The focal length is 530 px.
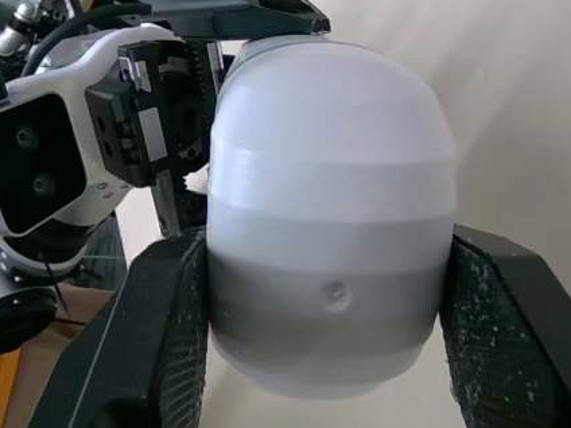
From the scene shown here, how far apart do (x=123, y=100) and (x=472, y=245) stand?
13.2 cm

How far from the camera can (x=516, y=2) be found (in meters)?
0.25

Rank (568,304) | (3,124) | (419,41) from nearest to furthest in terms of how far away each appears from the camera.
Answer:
(568,304), (3,124), (419,41)

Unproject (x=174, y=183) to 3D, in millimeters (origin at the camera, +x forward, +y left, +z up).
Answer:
(192, 41, 11)

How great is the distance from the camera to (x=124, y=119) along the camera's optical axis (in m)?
0.18

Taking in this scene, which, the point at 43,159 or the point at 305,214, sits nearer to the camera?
the point at 305,214

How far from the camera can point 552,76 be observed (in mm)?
217

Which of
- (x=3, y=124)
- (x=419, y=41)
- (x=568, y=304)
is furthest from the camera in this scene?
(x=419, y=41)

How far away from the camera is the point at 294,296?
0.269 feet

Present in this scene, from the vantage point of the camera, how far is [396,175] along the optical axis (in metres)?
0.08

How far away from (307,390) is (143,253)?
36 millimetres

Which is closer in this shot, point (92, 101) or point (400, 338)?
point (400, 338)

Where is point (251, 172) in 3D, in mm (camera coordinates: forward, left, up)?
(81, 5, 6)

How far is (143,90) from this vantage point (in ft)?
0.58

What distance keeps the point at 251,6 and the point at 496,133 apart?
5.53 inches

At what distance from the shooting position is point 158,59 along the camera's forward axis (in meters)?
0.18

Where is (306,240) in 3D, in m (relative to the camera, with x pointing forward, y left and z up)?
(0.079, -0.003, -0.004)

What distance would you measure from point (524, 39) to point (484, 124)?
43 mm

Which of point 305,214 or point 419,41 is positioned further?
point 419,41

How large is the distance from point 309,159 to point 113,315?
36 millimetres

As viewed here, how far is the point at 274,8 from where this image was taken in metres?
0.13

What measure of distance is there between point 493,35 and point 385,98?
19.5 centimetres

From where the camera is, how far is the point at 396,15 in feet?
1.03
